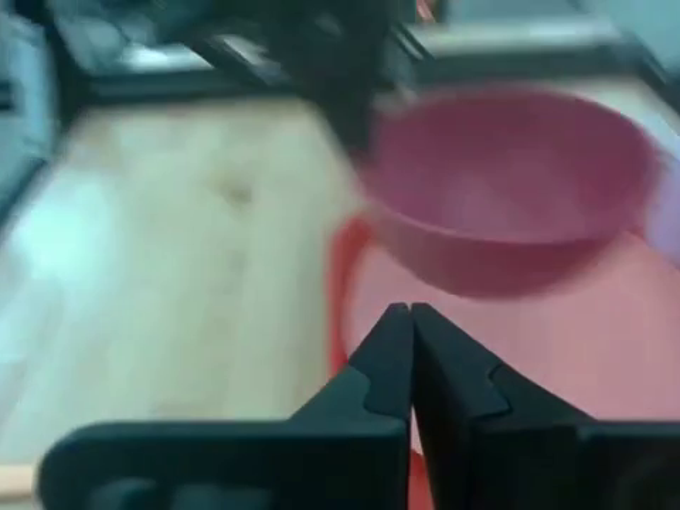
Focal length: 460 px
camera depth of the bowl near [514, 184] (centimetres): 24.7
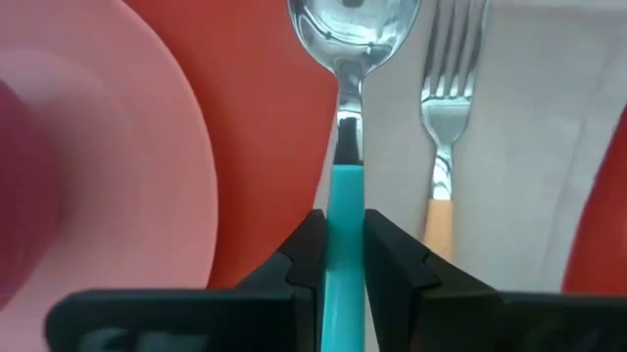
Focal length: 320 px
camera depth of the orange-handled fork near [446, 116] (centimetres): 14.7
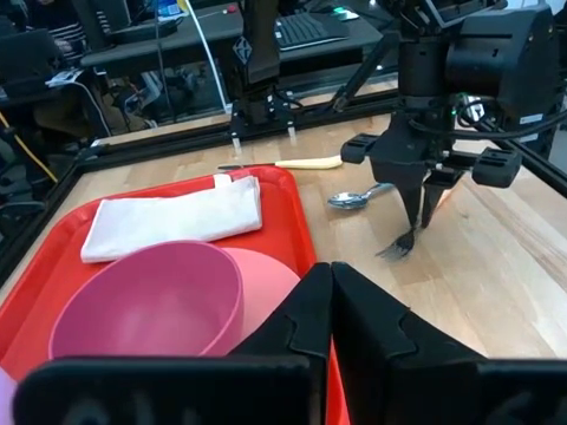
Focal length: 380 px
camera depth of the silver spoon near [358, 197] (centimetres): 49.6
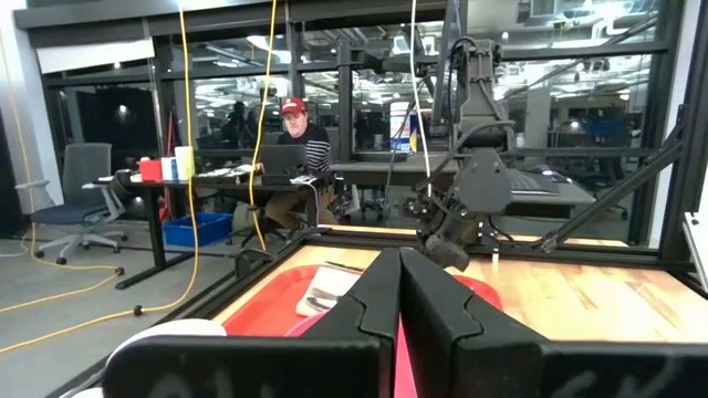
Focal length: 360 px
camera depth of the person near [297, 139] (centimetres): 260.3
